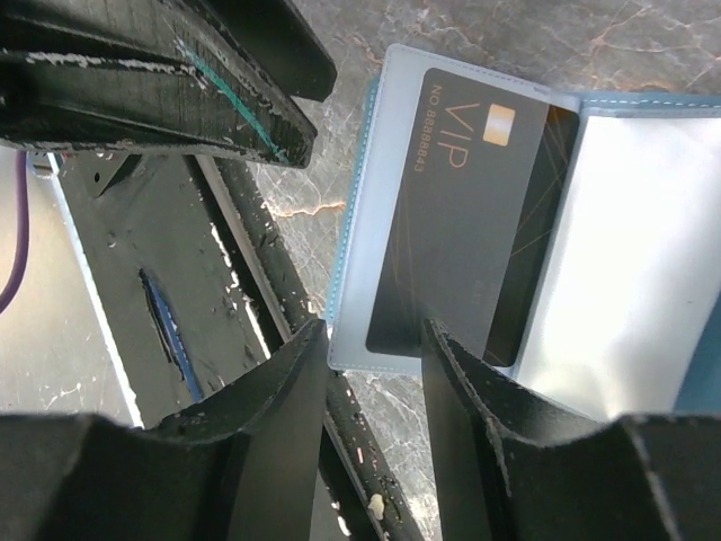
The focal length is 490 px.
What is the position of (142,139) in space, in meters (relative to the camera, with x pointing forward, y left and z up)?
(0.129, 0.057, 0.034)

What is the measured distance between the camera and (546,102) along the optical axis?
145 millimetres

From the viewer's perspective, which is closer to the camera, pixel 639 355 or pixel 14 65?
pixel 14 65

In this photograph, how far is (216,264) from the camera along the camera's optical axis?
256 millimetres

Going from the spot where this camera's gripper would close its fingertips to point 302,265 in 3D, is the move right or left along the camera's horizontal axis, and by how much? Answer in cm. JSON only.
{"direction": "left", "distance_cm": 3.1}

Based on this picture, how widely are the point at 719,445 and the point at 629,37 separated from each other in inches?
6.05

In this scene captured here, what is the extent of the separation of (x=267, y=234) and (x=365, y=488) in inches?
5.05

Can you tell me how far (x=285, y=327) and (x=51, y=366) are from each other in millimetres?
229

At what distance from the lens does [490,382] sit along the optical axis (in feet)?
0.304

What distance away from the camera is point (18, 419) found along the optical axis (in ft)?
0.114

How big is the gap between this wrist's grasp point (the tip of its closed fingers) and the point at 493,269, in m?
0.042

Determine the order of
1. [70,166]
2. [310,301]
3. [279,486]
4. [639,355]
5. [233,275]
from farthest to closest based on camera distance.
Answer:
[70,166]
[233,275]
[310,301]
[639,355]
[279,486]

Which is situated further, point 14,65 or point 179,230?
point 179,230

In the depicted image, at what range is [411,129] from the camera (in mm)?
139

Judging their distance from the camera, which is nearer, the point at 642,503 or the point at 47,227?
the point at 642,503

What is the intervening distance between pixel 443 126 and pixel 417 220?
0.091ft

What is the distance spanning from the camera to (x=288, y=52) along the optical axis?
0.480 ft

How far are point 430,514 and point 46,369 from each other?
0.312 meters

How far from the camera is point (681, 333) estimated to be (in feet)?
0.431

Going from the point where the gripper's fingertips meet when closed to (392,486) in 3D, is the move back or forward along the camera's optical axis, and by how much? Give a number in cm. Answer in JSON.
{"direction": "forward", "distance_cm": 6.2}

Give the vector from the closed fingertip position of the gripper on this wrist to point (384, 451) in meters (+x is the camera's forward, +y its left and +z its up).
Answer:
(0.050, -0.006, -0.057)

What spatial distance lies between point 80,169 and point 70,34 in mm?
239

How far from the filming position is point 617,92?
0.146 metres

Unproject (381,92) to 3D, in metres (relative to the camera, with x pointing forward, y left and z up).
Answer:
(0.135, -0.006, 0.049)

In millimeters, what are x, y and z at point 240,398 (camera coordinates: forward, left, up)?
(86, 21, -22)

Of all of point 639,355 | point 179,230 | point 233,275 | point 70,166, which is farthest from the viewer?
point 70,166

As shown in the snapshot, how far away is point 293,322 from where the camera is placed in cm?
23.5
